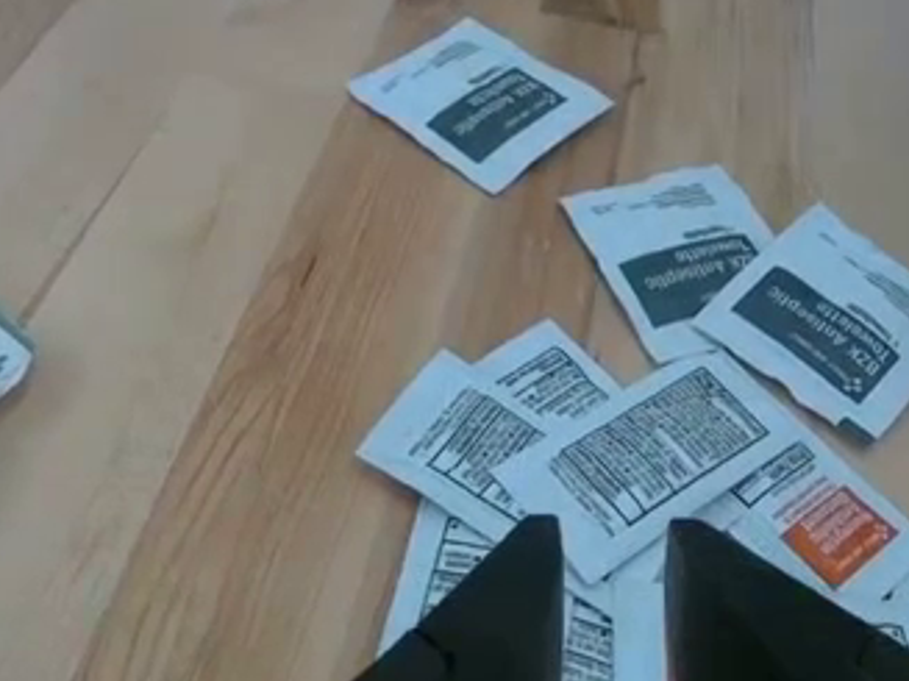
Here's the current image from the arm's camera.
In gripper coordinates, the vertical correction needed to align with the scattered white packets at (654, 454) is 22 millimetres down.
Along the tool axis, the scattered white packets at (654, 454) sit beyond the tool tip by 76 millimetres.
